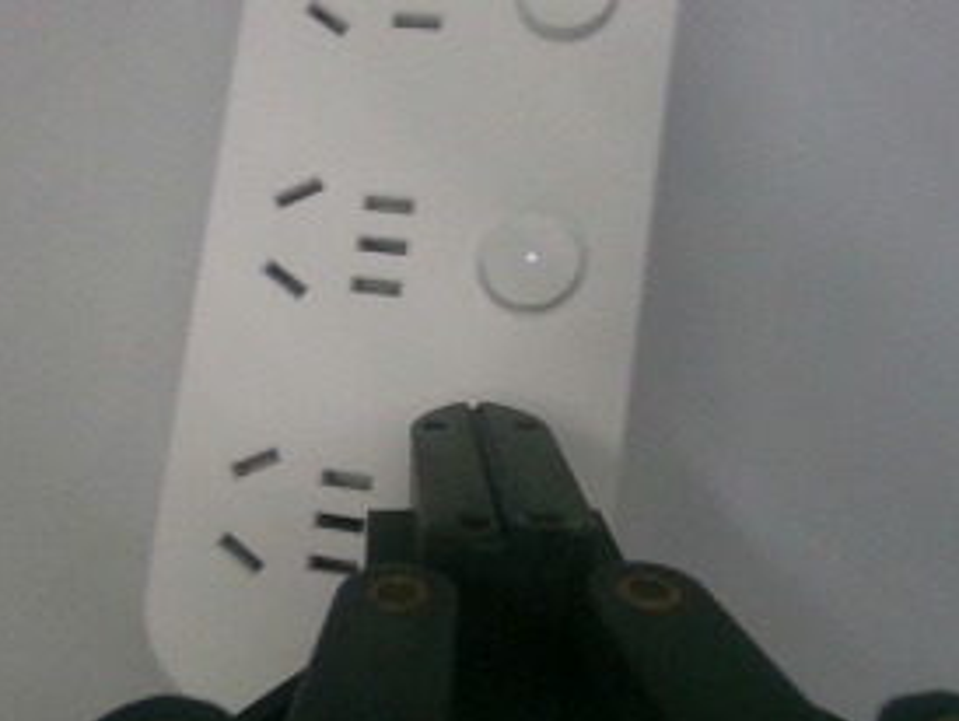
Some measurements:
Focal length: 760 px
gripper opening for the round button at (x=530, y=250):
1.4 cm
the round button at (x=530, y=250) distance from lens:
10.9 cm
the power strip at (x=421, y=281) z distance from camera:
11.2 cm
